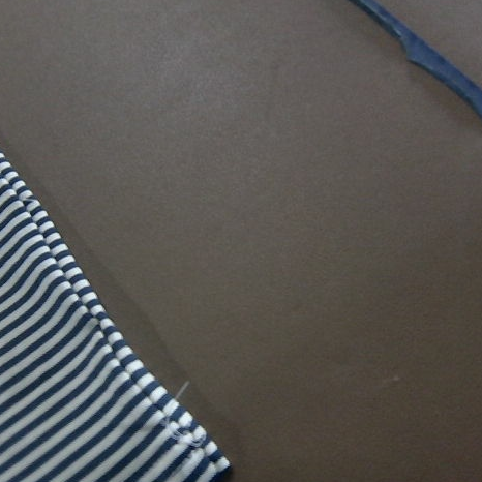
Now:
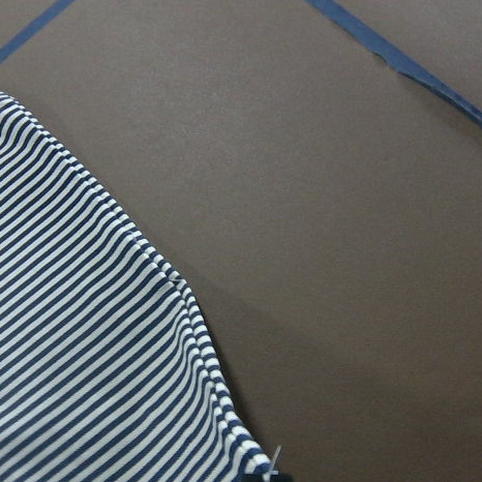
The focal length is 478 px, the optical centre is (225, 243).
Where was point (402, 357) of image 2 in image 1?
[267, 292]
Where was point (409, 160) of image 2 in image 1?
[302, 69]
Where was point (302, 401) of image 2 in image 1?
[150, 340]
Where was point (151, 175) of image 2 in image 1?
[20, 84]
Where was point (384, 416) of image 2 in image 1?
[238, 359]
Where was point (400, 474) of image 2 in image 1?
[248, 426]
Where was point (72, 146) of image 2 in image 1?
out of view
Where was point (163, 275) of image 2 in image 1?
[13, 193]
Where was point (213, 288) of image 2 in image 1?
[70, 210]
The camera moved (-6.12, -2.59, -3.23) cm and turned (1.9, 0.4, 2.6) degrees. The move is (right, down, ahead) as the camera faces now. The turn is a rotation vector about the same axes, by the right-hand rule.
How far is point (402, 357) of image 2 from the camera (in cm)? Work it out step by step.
Same point in image 1: (267, 292)
Lens distortion: small
With the camera's turn undone = (267, 292) rotated by (-1.9, -0.4, -2.6) degrees = (266, 306)
Shift in x = 266 - 402 = -136 px
Pixels from centre = 266 - 225 = 41 px
Depth = (focal length * move right - pixels from centre * move ahead) / shift = (478 * (-6.12) - 41 * (-3.23)) / (-136) = (-2925.36 - (-132.43)) / (-136) = -2792.93 / (-136) = 20.5 cm
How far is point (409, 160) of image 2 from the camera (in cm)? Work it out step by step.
Same point in image 1: (302, 69)
Lens distortion: small
With the camera's turn undone = (302, 69) rotated by (-1.9, -0.4, -2.6) degrees = (290, 84)
Shift in x = 290 - 409 = -119 px
Pixels from centre = 290 - 225 = 65 px
Depth = (focal length * move right - pixels from centre * move ahead) / shift = (478 * (-6.12) - 65 * (-3.23)) / (-119) = (-2925.36 - (-209.95)) / (-119) = -2715.41 / (-119) = 22.8 cm
